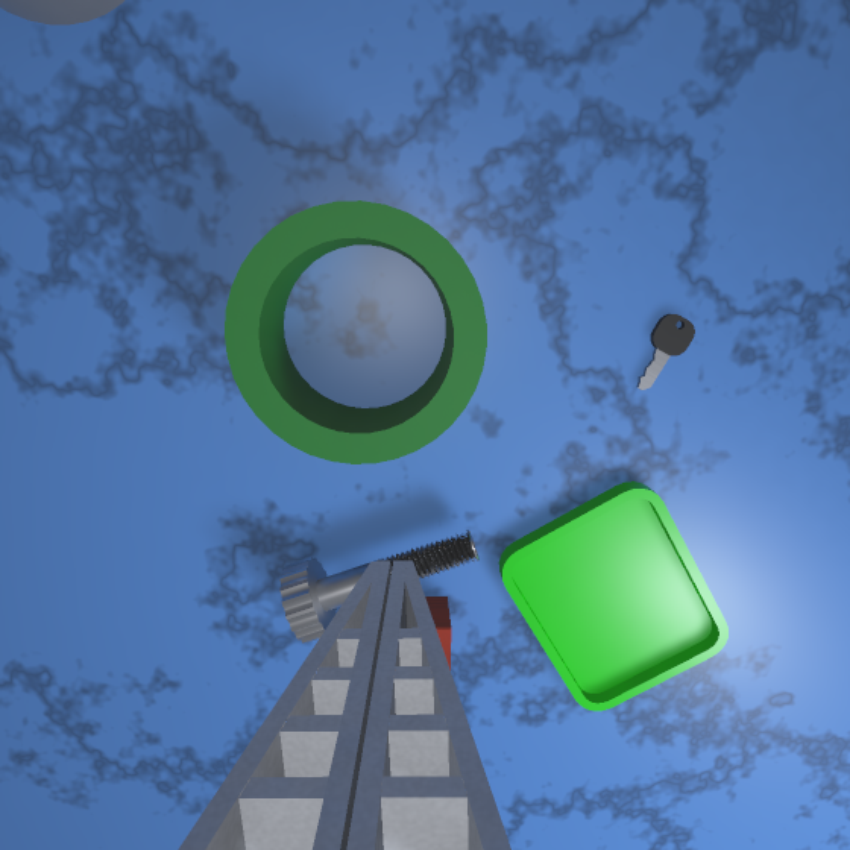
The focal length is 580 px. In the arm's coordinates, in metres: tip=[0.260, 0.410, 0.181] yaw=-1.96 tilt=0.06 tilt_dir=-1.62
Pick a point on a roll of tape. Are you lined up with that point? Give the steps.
Roll of tape: pixel (278, 372)
Going straight down, the gripper lands at: (400, 425)
Error right in the image ~ -0.050 m
Error up in the image ~ 0.021 m
Image right, in the arm's axes = (cos(yaw), sin(yaw)) = (cos(-1.96), sin(-1.96)) = (-0.379, -0.925)
Image up, in the arm's axes = (-sin(yaw), cos(yaw)) = (0.925, -0.379)
Move = error right * image right + error up * image up = -0.050 * (-0.379, -0.925) + 0.021 * (0.925, -0.379) = (0.038, 0.038) m
Target = tip + move = (0.260, 0.410) + (0.038, 0.038) = (0.298, 0.448) m
Distance to move = sqrt(0.038**2 + 0.038**2) = 0.054 m
Lined up (within 0.02 m)? 0.054 >= 0.02, so no
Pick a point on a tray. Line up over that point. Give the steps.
Tray: pixel (613, 597)
Going straight down, the gripper lands at: (400, 425)
Error right in the image ~ 0.109 m
Error up in the image ~ -0.109 m
Image right, in the arm's axes = (cos(yaw), sin(yaw)) = (cos(-1.96), sin(-1.96)) = (-0.379, -0.925)
Image up, in the arm's axes = (-sin(yaw), cos(yaw)) = (0.925, -0.379)
Move = error right * image right + error up * image up = 0.109 * (-0.379, -0.925) + (-0.109) * (0.925, -0.379) = (-0.142, -0.060) m
Target = tip + move = (0.260, 0.410) + (-0.142, -0.060) = (0.118, 0.350) m
Distance to move = sqrt((-0.142)**2 + (-0.060)**2) = 0.154 m
Lined up already (within 0.02 m)? 0.154 >= 0.02, so no
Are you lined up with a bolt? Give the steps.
Bolt: pixel (322, 595)
Going straight down, the gripper lands at: (400, 425)
Error right in the image ~ -0.040 m
Error up in the image ~ -0.088 m
Image right, in the arm's axes = (cos(yaw), sin(yaw)) = (cos(-1.96), sin(-1.96)) = (-0.379, -0.925)
Image up, in the arm's axes = (-sin(yaw), cos(yaw)) = (0.925, -0.379)
Move = error right * image right + error up * image up = -0.040 * (-0.379, -0.925) + (-0.088) * (0.925, -0.379) = (-0.066, 0.070) m
Target = tip + move = (0.260, 0.410) + (-0.066, 0.070) = (0.194, 0.480) m
Distance to move = sqrt((-0.066)**2 + 0.070**2) = 0.096 m
Lined up (within 0.02 m)? 0.096 >= 0.02, so no
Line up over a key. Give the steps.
Key: pixel (667, 345)
Going straight down, the gripper lands at: (400, 425)
Error right in the image ~ 0.127 m
Error up in the image ~ 0.024 m
Image right, in the arm's axes = (cos(yaw), sin(yaw)) = (cos(-1.96), sin(-1.96)) = (-0.379, -0.925)
Image up, in the arm's axes = (-sin(yaw), cos(yaw)) = (0.925, -0.379)
Move = error right * image right + error up * image up = 0.127 * (-0.379, -0.925) + 0.024 * (0.925, -0.379) = (-0.026, -0.127) m
Target = tip + move = (0.260, 0.410) + (-0.026, -0.127) = (0.234, 0.283) m
Distance to move = sqrt((-0.026)**2 + (-0.127)**2) = 0.130 m
Lined up already (within 0.02 m)? 0.130 >= 0.02, so no
